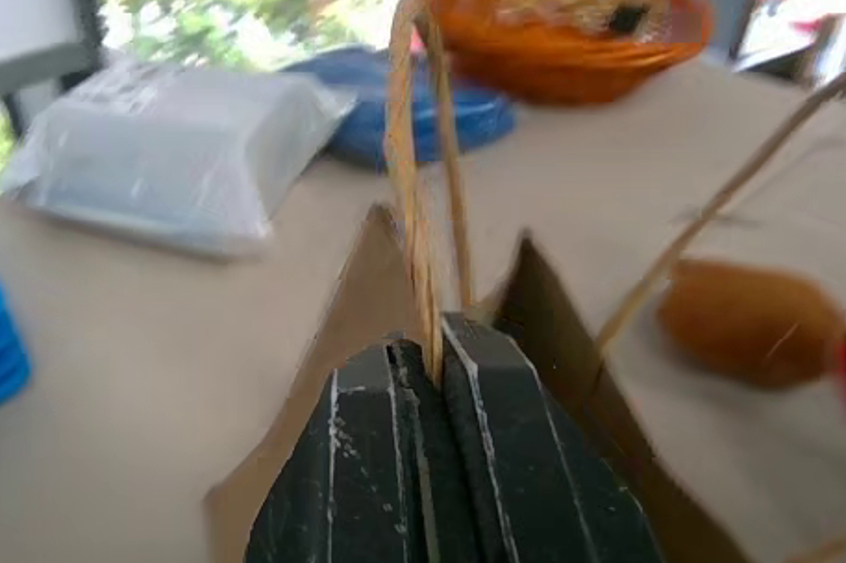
Determine whether the brown plush toy is wider than 14 centimetres. Reply YES or NO.
NO.
What's the distance to the brown plush toy from the camera position? Roughly is fine. Say it as you would aloud.
Thirty-five centimetres.
